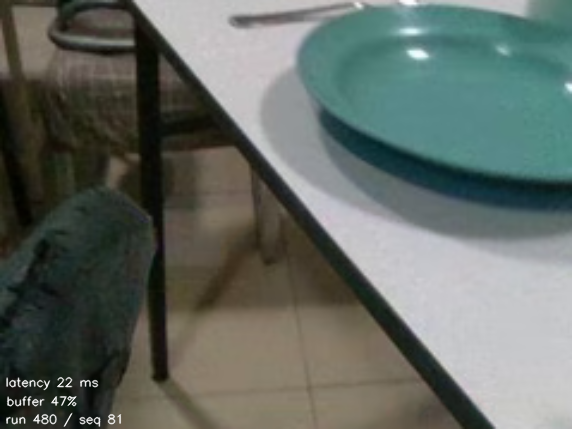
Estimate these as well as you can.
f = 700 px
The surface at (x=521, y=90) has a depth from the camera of 454 mm.
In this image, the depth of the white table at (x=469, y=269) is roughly 323 mm.
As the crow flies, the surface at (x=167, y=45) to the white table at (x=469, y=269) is 302 mm.
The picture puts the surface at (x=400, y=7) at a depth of 499 mm.
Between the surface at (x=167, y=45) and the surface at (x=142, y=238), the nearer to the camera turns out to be the surface at (x=142, y=238).
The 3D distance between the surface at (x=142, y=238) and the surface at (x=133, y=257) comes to 5 mm.
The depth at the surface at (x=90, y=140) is 1114 mm.
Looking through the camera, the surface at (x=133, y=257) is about 94 mm away.
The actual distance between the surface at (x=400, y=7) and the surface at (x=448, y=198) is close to 194 mm.
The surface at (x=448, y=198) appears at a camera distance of 367 mm.
